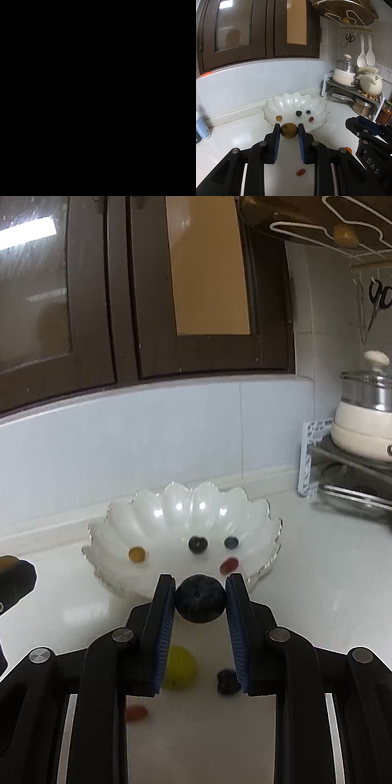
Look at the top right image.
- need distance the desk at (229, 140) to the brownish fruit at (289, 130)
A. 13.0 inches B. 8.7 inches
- A
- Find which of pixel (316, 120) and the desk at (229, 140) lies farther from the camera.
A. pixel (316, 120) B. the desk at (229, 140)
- A
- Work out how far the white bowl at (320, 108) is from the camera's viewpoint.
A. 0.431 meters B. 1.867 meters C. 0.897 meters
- A
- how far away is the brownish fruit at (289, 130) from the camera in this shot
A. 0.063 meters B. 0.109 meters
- B
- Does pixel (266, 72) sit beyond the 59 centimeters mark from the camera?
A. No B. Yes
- A
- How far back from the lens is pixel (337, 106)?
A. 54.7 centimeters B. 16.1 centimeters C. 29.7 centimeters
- A
